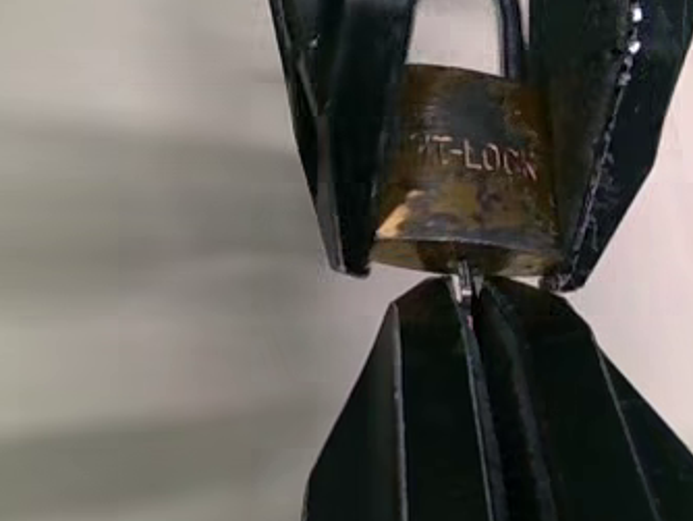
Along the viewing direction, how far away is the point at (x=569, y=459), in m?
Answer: 0.064 metres
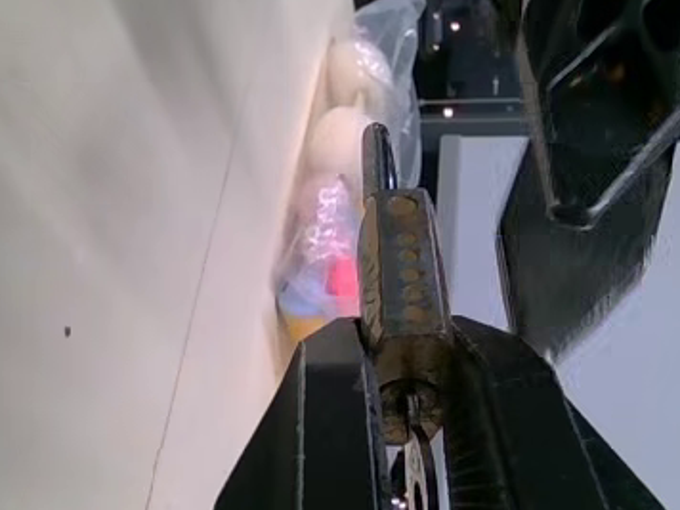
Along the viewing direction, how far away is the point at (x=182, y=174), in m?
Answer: 0.291 metres
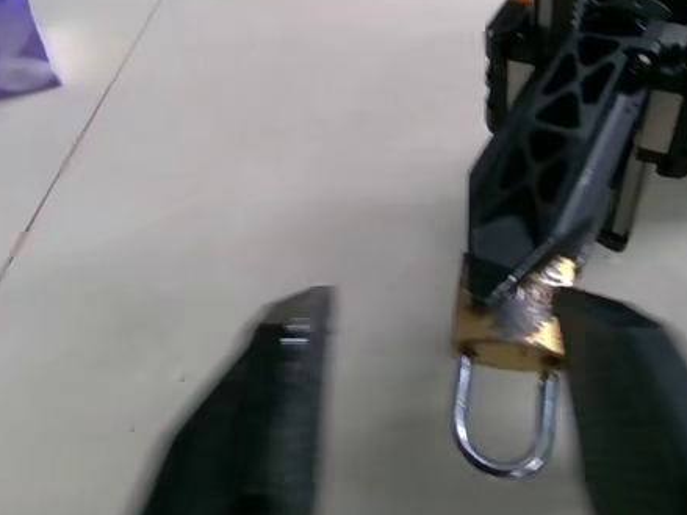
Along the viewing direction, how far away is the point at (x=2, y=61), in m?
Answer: 0.390 metres
